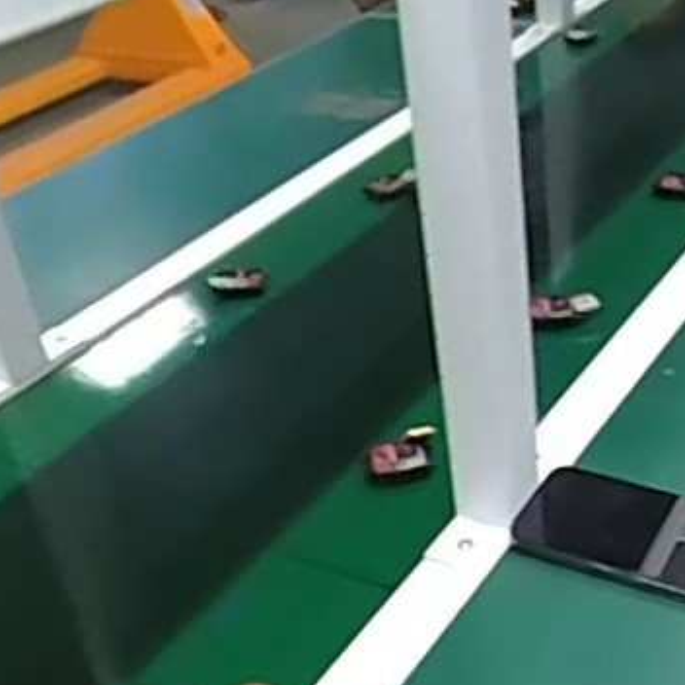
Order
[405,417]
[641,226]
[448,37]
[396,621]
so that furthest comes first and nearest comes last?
[405,417] → [641,226] → [396,621] → [448,37]

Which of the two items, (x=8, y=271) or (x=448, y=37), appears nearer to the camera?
(x=448, y=37)

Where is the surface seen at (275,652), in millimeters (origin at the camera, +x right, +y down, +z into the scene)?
(-38, 179, 659)

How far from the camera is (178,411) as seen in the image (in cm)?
111.6

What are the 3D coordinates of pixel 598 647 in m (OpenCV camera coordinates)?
(0.139, 0.166, 0.609)

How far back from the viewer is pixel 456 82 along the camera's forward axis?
0.562 metres

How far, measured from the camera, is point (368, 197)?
3.642 feet

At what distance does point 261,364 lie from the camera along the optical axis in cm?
110.1

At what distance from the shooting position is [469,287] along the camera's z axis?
618 mm

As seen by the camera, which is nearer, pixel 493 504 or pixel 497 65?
pixel 497 65

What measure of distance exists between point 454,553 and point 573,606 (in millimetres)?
79

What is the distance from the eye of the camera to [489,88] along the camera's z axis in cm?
56.3

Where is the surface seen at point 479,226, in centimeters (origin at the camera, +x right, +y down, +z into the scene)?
(7.2, -6.0, 59.8)

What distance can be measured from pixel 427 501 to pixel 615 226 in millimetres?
399

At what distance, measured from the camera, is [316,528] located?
713mm

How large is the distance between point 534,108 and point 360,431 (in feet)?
1.819

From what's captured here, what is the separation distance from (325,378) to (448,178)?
20.92 inches

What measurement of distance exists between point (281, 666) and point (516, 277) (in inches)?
10.14

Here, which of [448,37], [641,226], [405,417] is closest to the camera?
[448,37]

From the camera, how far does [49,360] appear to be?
0.908 meters

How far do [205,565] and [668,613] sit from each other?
63.8 cm

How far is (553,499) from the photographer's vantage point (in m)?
0.679

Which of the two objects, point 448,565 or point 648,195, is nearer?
point 448,565
